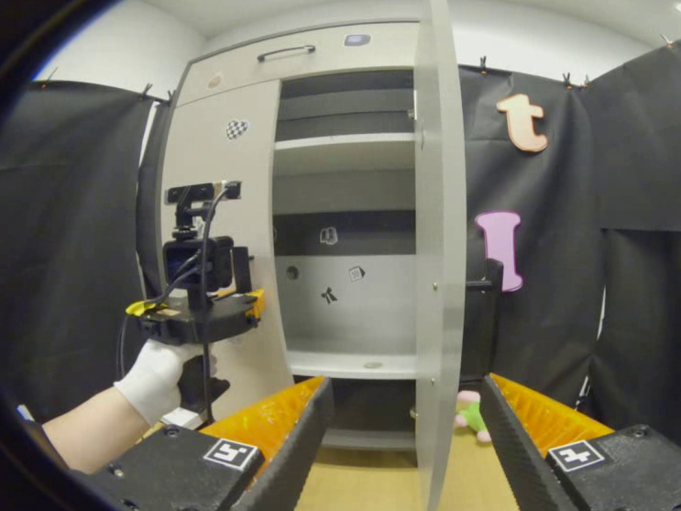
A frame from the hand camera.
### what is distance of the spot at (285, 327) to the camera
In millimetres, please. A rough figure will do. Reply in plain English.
Around 874 millimetres.

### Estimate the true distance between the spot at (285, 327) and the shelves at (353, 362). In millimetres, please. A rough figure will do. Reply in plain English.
They're about 362 millimetres apart.

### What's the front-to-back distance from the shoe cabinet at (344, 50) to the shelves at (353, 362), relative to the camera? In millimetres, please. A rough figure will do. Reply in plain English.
Close to 150 millimetres.

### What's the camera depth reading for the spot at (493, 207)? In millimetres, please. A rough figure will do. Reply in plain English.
Around 887 millimetres.

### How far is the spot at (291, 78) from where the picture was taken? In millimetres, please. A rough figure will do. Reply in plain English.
448 millimetres, roughly.

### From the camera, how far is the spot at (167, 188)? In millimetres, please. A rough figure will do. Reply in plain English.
Close to 500 millimetres.

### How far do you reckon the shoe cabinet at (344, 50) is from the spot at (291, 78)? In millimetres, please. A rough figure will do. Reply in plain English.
Estimated: 112 millimetres.

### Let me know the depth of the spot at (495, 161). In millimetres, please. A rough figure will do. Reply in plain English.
872 millimetres or so.

